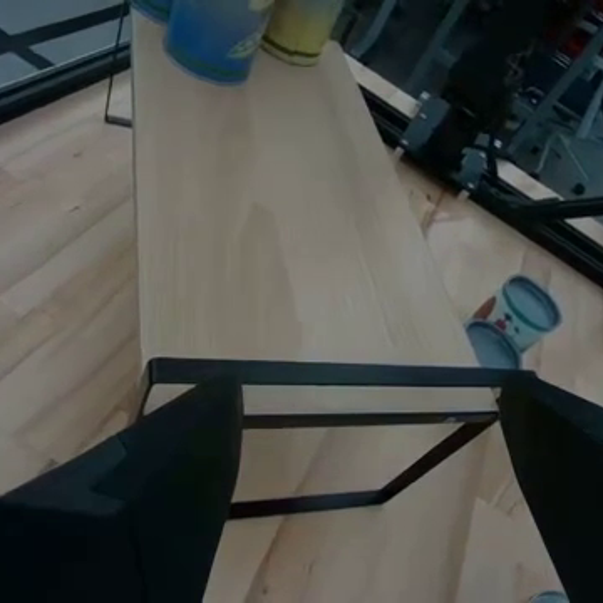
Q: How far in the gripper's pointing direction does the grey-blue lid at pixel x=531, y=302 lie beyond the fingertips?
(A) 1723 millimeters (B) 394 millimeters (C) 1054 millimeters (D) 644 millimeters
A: (B) 394 millimeters
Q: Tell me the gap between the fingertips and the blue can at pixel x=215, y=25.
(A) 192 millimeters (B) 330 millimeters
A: (B) 330 millimeters
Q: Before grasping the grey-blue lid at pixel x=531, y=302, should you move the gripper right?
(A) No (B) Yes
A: (B) Yes
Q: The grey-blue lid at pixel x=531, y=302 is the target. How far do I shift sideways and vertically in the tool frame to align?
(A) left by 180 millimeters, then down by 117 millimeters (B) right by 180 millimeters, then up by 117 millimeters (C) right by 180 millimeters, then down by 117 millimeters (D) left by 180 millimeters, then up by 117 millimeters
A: (C) right by 180 millimeters, then down by 117 millimeters
